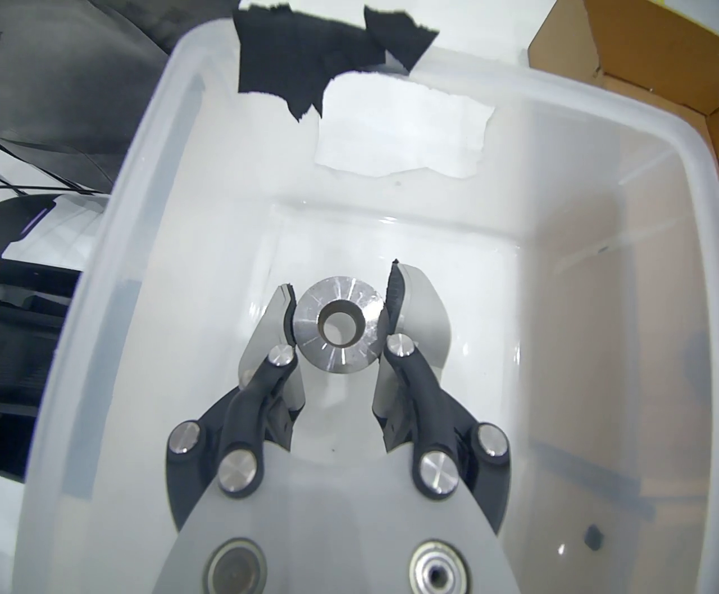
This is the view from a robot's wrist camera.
**Question:** the depth at the surface at (586, 199)? A rough figure will do. Write numbers in words.
**Answer:** Thirteen centimetres.

**Question:** Estimate the distance from the camera to the surface at (108, 141). A rough figure will do. Write numbers in words.
**Answer:** Thirty centimetres.

**Question:** What depth would a depth sensor at the camera report for the surface at (457, 72)? A rough figure will do. Write numbers in words.
**Answer:** Nine centimetres.

**Question:** Depth reading at the white label at (399, 130)? A rough figure will do. Write numbers in words.
**Answer:** Twelve centimetres.

**Question:** Which one is less deep in the scene, the surface at (75, 467) or the surface at (282, 171)?
**Answer:** The surface at (75, 467).

**Question:** What distance separates the surface at (96, 202) from the camera? A rough figure will do. Write numbers in words.
**Answer:** Forty-four centimetres.

**Question:** distance between the surface at (282, 171) and the white label at (399, 130)? A rough figure will do. Write numbers in words.
**Answer:** Seven centimetres.

